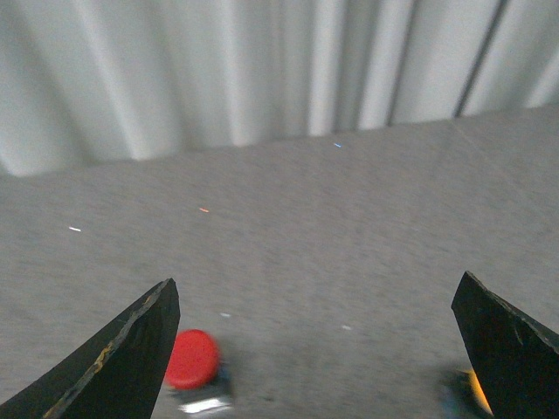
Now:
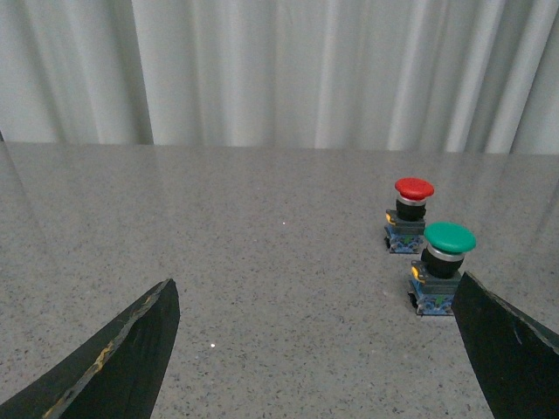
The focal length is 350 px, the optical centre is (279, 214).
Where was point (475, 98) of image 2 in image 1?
[333, 75]
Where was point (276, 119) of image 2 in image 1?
[68, 134]
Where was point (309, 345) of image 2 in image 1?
out of view
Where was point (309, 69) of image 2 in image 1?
[84, 64]
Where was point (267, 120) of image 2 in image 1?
[54, 139]
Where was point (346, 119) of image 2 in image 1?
[167, 122]
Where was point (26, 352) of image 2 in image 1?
out of view
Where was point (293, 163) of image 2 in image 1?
[100, 206]
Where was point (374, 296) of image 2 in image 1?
out of view
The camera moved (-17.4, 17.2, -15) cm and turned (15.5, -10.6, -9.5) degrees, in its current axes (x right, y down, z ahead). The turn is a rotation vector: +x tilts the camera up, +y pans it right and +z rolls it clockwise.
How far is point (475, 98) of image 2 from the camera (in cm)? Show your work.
In image 1: (333, 75)
Lens distortion: small
Corrected for the turn = (333, 75) rotated by (-15.5, 10.6, 9.5) degrees = (411, 188)
Parallax in y = 188 - 98 = 90 px
Pixels from centre = 188 - 214 = -26 px
Depth = (focal length × move down - pixels from centre × move ahead) / parallax = (350 × 17.2 - (-26) × (-15)) / 90 = (6020 - 390) / 90 = 5630 / 90 = 62.6 cm
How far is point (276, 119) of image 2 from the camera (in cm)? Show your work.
In image 1: (68, 134)
Lens distortion: small
Corrected for the turn = (68, 134) rotated by (-15.5, 10.6, 9.5) degrees = (160, 208)
Parallax in x = 160 - 276 = -116 px
Pixels from centre = 160 - 279 = -119 px
Depth = (focal length × move right - pixels from centre × move ahead) / parallax = (350 × (-17.4) - (-119) × (-15)) / (-116) = (-6090 - 1785) / (-116) = -7875 / (-116) = 67.9 cm
